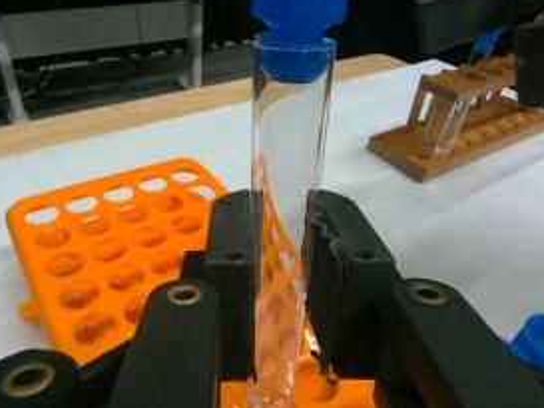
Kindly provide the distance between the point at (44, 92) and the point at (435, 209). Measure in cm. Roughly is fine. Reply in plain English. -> A straight line from the point at (44, 92) to the point at (435, 209) would be 189 cm long.
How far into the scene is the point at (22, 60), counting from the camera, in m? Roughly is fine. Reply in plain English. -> Relative to the camera, the point at (22, 60) sits at a depth of 1.88 m.
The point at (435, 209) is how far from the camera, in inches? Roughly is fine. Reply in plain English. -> From the lens, the point at (435, 209) is about 14 in away.
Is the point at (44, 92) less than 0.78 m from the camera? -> Nope
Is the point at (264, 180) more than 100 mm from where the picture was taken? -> Nope
